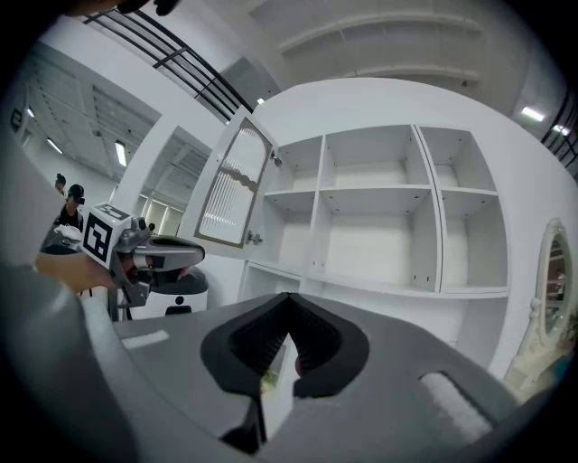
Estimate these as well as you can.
Find the door. Give the pixel, then the depth in m.
Answer: (229, 195), 0.487 m
Which object lies further away from the lens, point (330, 177) or point (176, 168)?
Answer: point (176, 168)
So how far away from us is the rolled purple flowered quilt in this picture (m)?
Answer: No rolled purple flowered quilt in view, so I can't say.
Which of these is closer to the viewer: point (176, 147) or point (181, 274)?
Answer: point (181, 274)
